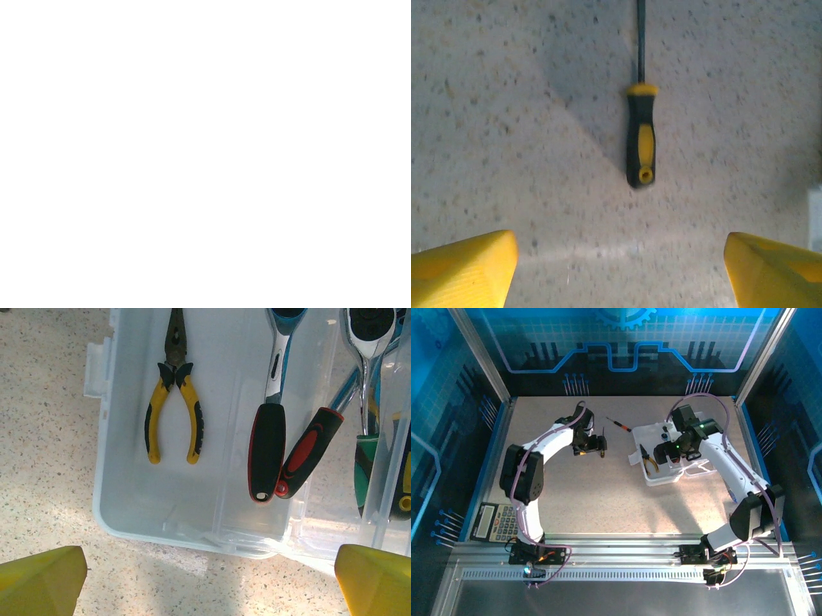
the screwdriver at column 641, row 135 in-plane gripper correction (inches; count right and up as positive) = 0.4, 0.8
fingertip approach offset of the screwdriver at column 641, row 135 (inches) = 2.4
